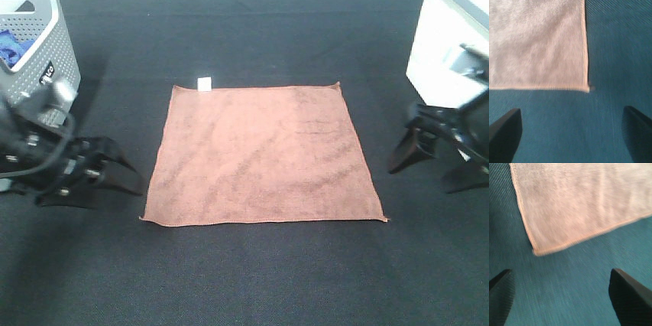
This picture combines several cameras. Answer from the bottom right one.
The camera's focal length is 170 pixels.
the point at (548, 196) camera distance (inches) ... 7.8
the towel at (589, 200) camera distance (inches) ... 9.4
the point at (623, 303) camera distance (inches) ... 4.0
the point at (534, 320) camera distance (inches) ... 7.6
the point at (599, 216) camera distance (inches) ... 9.8
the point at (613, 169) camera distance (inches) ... 10.4
